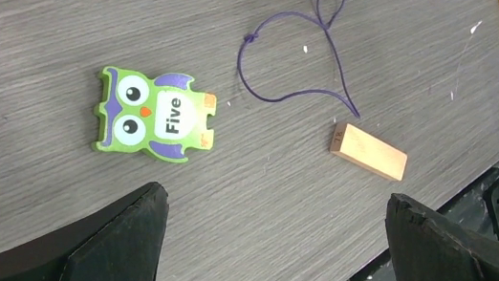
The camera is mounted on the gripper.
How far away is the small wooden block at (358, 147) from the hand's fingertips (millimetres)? 198 mm.
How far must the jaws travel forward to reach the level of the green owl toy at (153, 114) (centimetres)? 9.1 cm.
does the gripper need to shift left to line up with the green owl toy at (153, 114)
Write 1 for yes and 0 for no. 1
